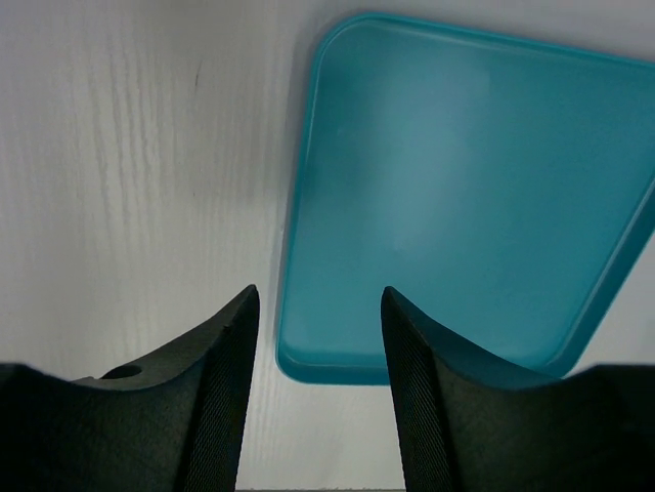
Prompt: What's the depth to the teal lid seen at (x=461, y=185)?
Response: about 189 mm

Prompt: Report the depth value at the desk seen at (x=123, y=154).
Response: about 164 mm

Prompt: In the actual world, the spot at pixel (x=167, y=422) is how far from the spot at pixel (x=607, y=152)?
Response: about 216 mm

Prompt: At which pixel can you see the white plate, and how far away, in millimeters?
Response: not in view

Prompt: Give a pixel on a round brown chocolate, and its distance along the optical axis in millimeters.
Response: not in the image

